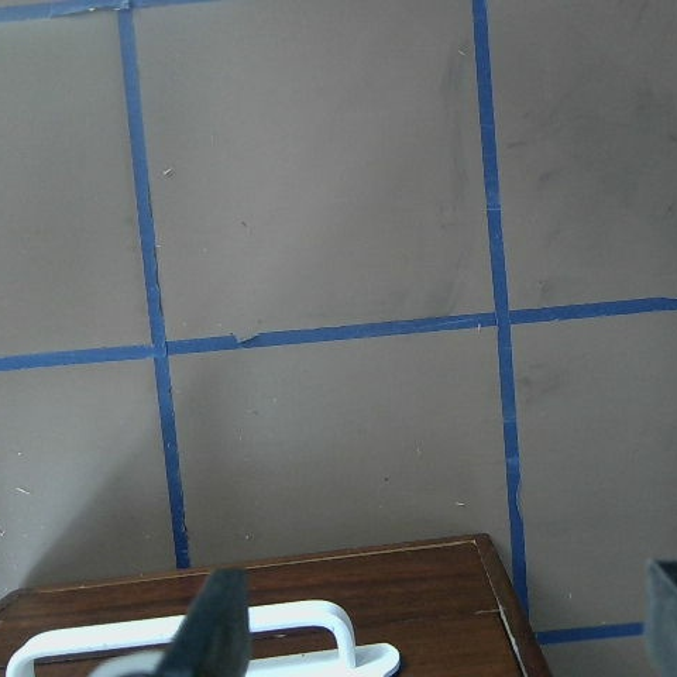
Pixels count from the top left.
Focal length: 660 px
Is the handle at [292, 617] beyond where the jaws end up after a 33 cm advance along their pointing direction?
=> no
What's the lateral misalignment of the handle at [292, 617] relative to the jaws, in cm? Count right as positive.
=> -6.2
